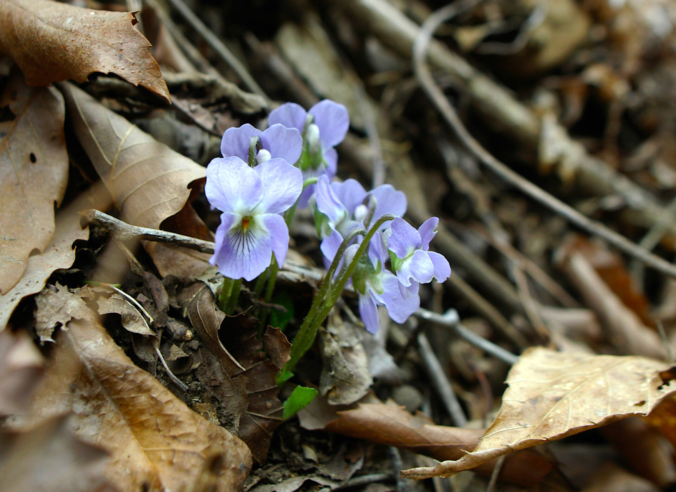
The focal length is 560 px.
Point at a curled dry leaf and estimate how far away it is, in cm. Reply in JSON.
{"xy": [131, 162], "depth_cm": 12.1}
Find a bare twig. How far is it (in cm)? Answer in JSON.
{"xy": [146, 233], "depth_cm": 11.1}
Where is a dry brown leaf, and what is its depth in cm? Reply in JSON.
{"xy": [416, 435], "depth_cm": 12.5}
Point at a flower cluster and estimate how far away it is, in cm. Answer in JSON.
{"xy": [332, 203], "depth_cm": 11.3}
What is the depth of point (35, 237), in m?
0.110
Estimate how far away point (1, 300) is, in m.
0.099
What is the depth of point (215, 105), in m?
0.149
